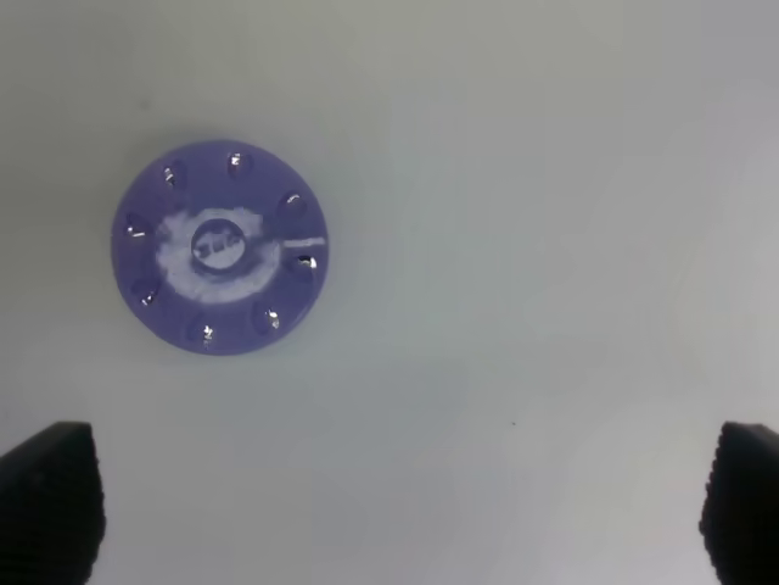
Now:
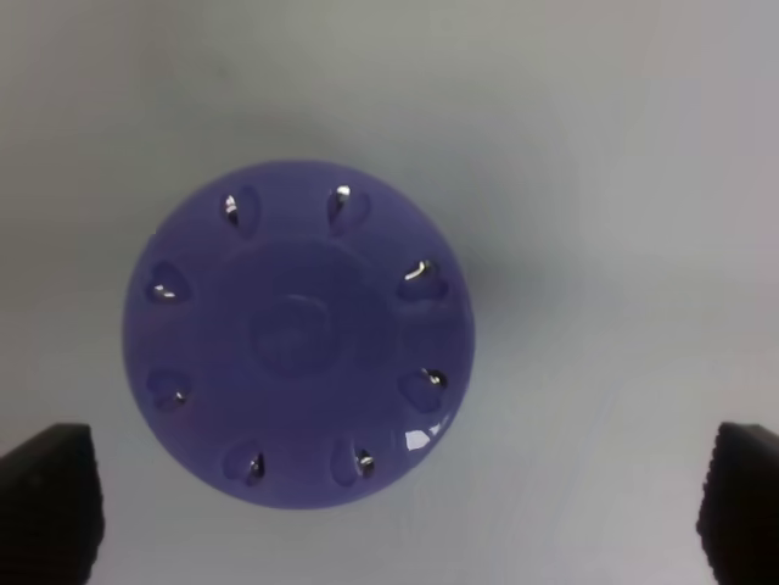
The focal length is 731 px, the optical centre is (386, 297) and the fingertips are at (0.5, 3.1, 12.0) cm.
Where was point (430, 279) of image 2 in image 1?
[296, 202]
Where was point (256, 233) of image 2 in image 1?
[186, 188]
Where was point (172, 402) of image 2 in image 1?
[148, 300]
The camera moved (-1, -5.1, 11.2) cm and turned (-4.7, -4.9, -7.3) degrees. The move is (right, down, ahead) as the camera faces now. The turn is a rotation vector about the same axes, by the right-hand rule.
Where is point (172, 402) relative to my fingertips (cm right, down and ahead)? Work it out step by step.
Match in image 1: (148, 300)
Lens distortion: small
Corrected for the turn = (148, 300) rotated by (4.7, 4.9, 7.3) degrees = (220, 215)
Shift in y = 215 − 402 = -187 px
Pixels from centre = 215 − 297 = -82 px
Depth = (focal length × move down − pixels from centre × move ahead) / shift = (731 × (-5.1) − (-82) × 11.2) / (-187) = (-3728.1 − (-918.4)) / (-187) = -2809.7 / (-187) = 15.0 cm
Right of the camera = (x − centre x) × depth / focal length = (172 − 386) × 15.0 / 731 = -4.4 cm
Down from the camera = (y − centre y) × depth / focal length = (402 − 297) × 15.0 / 731 = 2.2 cm
Offset = (right, down, depth) − fingertips = (-4.4, 2.2, 15.0) − (0.5, 3.1, 12.0) = (-4.9, -0.9, 3.0) cm
Is that point where the fingertips would close? no
